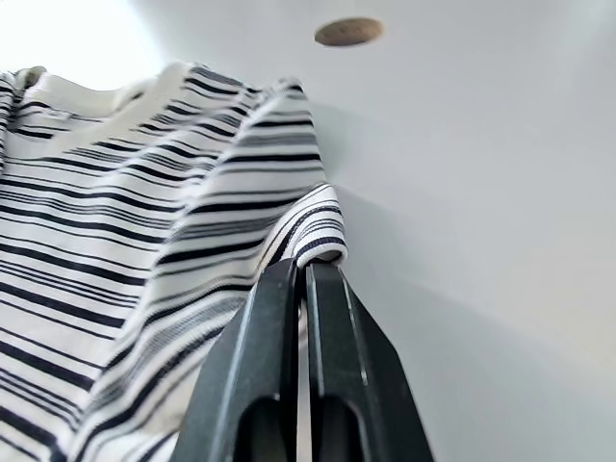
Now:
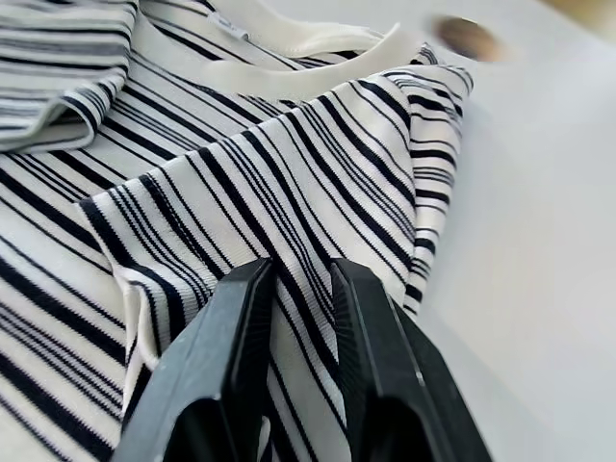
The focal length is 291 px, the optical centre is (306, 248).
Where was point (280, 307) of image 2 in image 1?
moved
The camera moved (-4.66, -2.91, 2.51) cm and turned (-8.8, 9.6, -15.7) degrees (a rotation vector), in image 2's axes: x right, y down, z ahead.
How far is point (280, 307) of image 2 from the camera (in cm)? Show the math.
In image 1: it moved, so can't triangulate
Depth by eye ≈ 9.9 cm
